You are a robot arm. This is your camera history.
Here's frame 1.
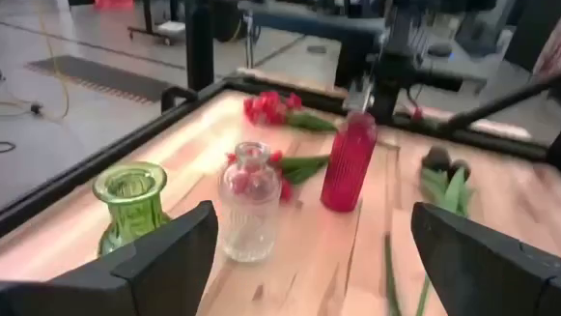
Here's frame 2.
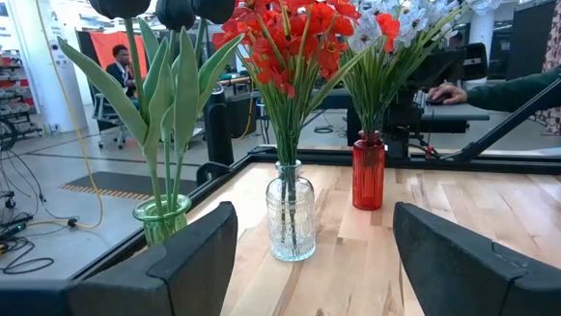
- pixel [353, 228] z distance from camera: 18.8 inches.
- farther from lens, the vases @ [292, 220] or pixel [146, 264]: The vases @ [292, 220].
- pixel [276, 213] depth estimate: 14.1 inches.
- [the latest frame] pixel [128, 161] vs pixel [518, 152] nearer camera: Pixel [518, 152].
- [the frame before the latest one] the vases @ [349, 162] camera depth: 15.5 inches.
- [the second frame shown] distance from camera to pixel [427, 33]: 15.1 inches.
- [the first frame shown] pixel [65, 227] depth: 14.1 inches.
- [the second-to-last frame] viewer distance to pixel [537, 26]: 171.2 inches.
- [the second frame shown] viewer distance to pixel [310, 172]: 28.6 inches.
